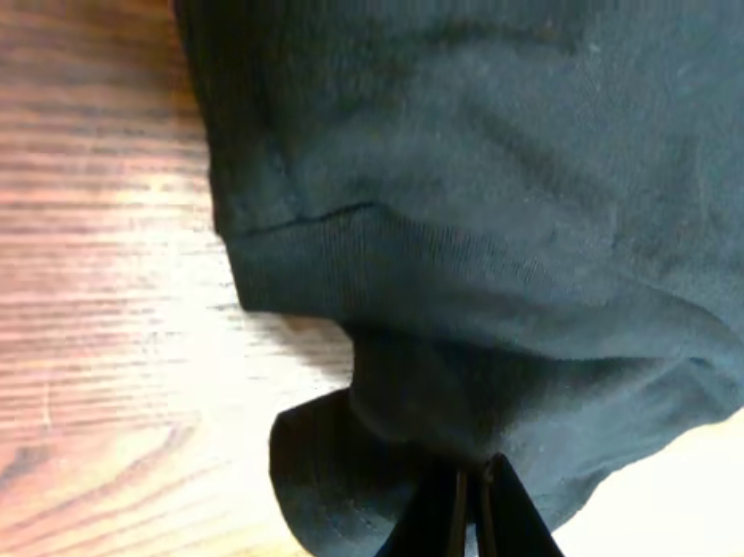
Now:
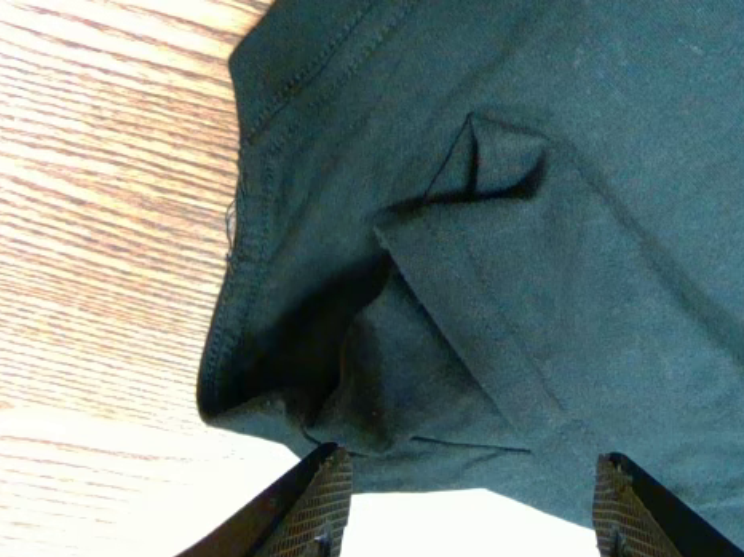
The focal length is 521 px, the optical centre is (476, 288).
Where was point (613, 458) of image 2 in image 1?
on the gripper
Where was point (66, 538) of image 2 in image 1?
out of view
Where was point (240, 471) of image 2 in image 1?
out of view
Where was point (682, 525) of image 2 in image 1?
on the gripper
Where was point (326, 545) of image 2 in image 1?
on the gripper
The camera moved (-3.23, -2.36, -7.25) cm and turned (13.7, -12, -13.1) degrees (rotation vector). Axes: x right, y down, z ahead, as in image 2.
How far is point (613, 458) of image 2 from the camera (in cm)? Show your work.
Match in image 1: it moves with the camera, so can't triangulate
Depth by eye ≈ 8.8 cm
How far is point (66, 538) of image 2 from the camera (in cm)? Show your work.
Match in image 1: out of view, so can't triangulate
Depth by eye ≈ 21.3 cm
